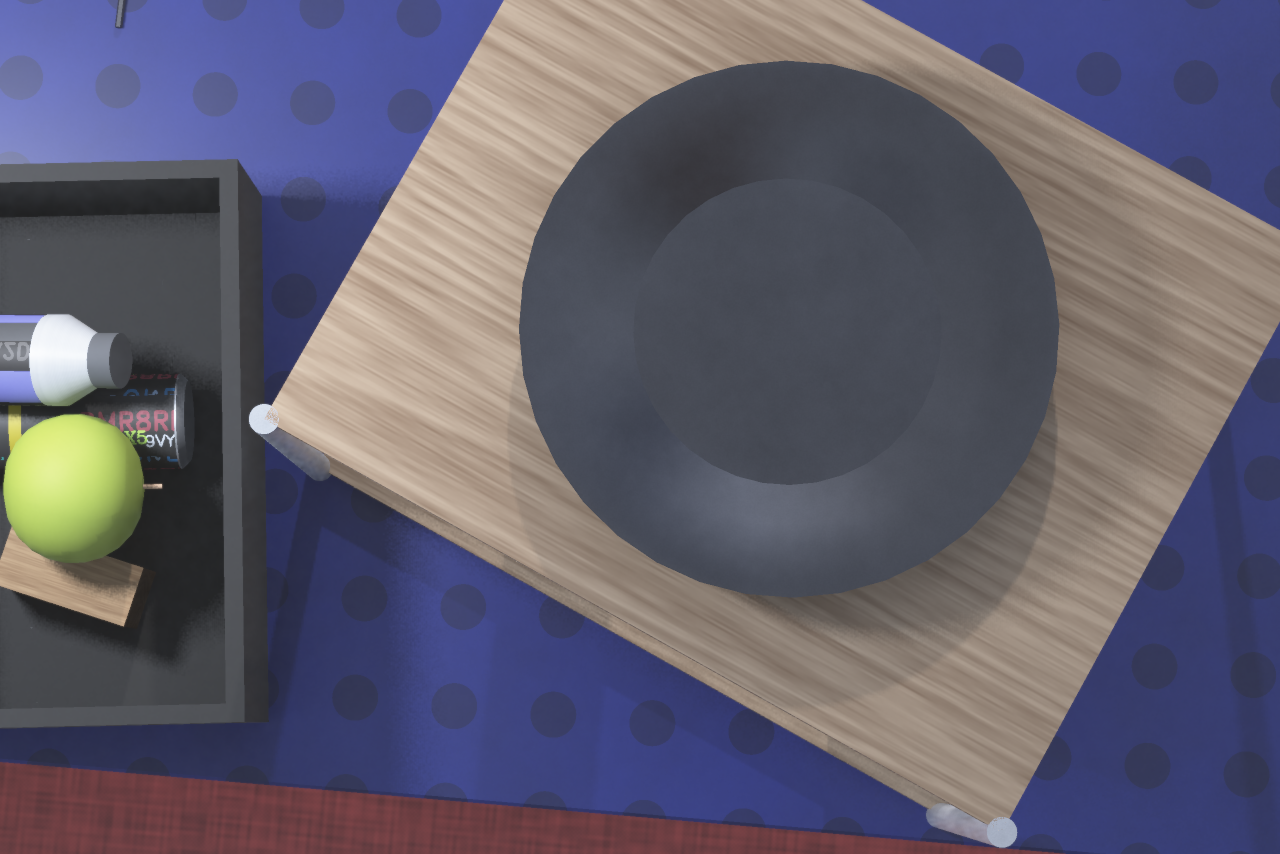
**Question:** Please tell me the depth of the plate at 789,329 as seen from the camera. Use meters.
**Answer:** 1.55 m

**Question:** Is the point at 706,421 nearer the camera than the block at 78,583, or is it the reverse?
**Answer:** the point at 706,421

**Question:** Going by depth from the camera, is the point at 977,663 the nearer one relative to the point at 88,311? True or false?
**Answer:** true

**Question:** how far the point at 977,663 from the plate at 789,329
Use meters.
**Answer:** 0.18 m

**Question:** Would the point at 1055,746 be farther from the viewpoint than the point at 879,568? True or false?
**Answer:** true

